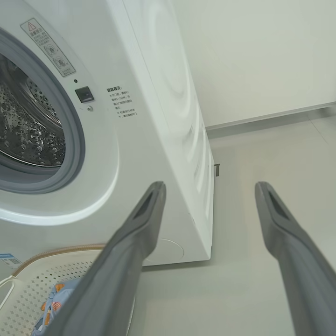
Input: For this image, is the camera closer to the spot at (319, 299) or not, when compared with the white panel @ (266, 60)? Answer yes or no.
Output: Yes
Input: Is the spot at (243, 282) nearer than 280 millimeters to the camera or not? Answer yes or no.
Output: No
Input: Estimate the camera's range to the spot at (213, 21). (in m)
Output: 0.768 meters
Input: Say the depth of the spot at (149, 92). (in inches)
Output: 13.5 inches
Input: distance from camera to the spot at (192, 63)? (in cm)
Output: 86.2 centimeters
